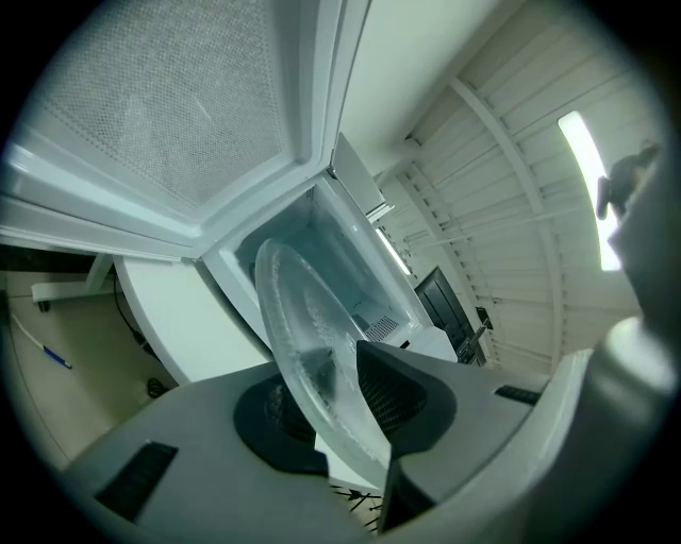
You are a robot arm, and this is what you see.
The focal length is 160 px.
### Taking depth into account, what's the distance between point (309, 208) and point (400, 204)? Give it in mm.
Just about 2888 mm.

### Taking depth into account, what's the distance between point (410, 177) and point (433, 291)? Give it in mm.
Just about 2004 mm.

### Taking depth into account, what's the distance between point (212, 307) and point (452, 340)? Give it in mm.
Just about 1450 mm.

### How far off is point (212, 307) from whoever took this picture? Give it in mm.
The camera is 187 mm from point (212, 307).

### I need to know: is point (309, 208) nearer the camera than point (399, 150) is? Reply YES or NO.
YES

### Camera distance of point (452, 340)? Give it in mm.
About 1053 mm.

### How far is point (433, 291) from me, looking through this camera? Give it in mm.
Roughly 1137 mm from the viewpoint.

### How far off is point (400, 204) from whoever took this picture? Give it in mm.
It's 2743 mm away.

